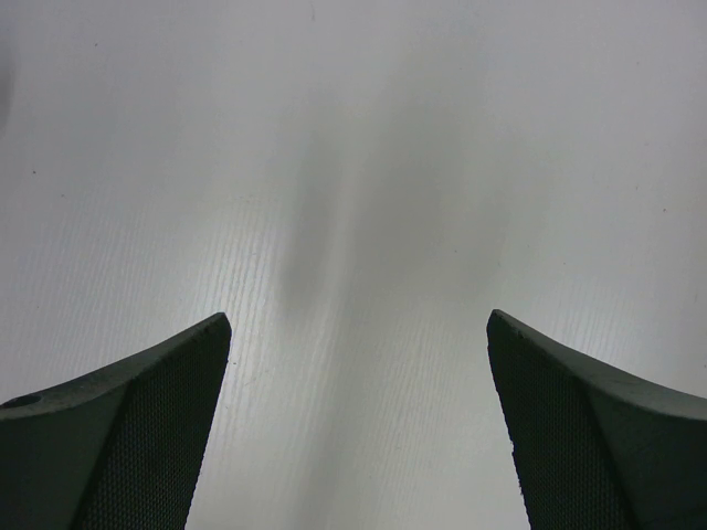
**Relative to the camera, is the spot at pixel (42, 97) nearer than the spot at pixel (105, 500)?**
No

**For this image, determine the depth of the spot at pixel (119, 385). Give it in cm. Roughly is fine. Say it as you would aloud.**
Eight centimetres

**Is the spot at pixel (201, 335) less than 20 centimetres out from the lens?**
Yes

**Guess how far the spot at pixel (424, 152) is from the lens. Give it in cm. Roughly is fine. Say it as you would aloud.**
Thirty-one centimetres

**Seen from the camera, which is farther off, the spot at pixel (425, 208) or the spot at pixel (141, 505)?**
The spot at pixel (425, 208)

